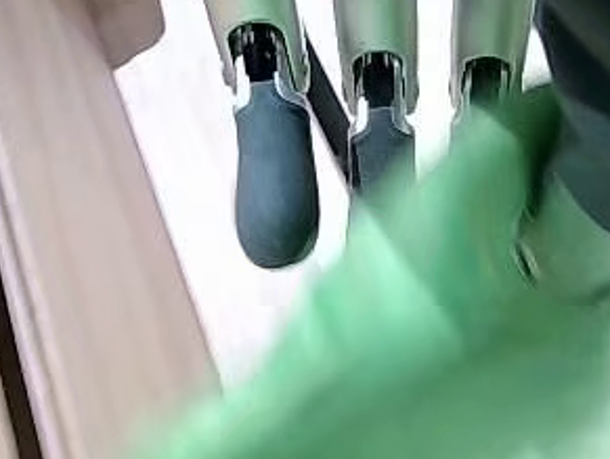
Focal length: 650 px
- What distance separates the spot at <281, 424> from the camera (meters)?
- 0.129 meters
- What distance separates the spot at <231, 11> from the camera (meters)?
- 0.132 meters
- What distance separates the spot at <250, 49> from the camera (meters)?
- 0.134 meters
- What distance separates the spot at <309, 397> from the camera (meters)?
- 0.129 meters
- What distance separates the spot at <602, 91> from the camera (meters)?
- 0.069 meters
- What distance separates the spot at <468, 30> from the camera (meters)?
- 0.143 meters
